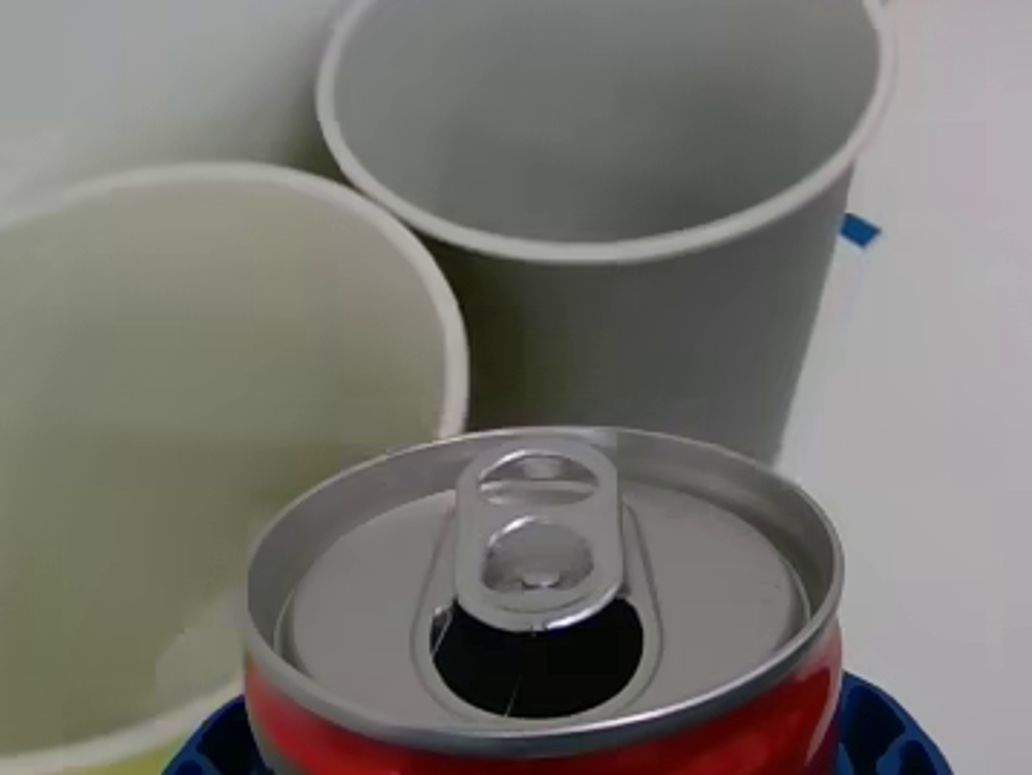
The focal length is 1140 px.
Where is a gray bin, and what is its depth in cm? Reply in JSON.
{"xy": [615, 148], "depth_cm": 54.5}
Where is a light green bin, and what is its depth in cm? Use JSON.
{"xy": [139, 450], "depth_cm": 45.6}
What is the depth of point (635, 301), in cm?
37.7
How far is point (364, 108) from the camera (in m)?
0.431
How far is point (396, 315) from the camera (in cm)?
38.1
